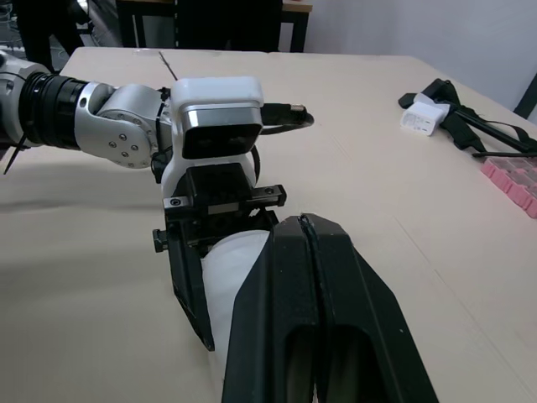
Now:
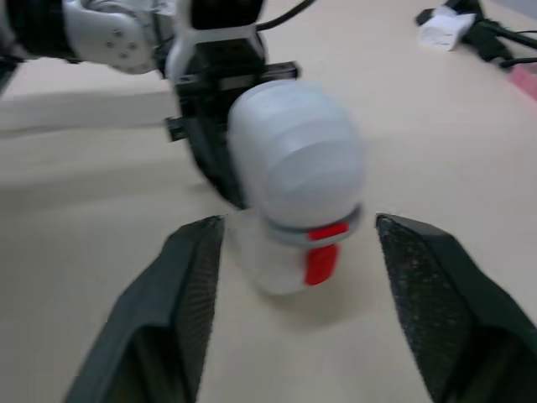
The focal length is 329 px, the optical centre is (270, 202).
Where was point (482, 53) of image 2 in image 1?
[457, 142]
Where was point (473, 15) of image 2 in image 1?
[449, 105]
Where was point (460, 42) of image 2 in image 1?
[438, 128]
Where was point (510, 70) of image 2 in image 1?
[482, 161]
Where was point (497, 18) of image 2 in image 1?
[470, 105]
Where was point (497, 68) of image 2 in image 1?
[471, 157]
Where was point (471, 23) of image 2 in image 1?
[447, 112]
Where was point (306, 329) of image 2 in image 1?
out of view
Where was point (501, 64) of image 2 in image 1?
[474, 154]
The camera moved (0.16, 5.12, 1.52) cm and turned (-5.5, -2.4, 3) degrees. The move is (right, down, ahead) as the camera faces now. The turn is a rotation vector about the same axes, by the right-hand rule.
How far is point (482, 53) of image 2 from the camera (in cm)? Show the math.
In image 1: (457, 142)
Lens distortion: small
Corrected for the turn = (457, 142) rotated by (5.5, 2.4, -3) degrees = (476, 96)
Shift in y = 96 - 53 = 43 px
Pixels from centre = 96 - 202 = -106 px
Depth = (focal length × move down - pixels from centre × move ahead) / shift = (329 × 5.12 - (-106) × 1.52) / 43 = (1684.48 - (-161.12)) / 43 = 1845.6 / 43 = 42.9 cm
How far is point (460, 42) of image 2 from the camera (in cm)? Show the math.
In image 1: (438, 128)
Lens distortion: small
Corrected for the turn = (438, 128) rotated by (5.5, 2.4, -3) degrees = (456, 82)
Shift in y = 82 - 42 = 40 px
Pixels from centre = 82 - 202 = -120 px
Depth = (focal length × move down - pixels from centre × move ahead) / shift = (329 × 5.12 - (-120) × 1.52) / 40 = (1684.48 - (-182.4)) / 40 = 1866.88 / 40 = 46.7 cm
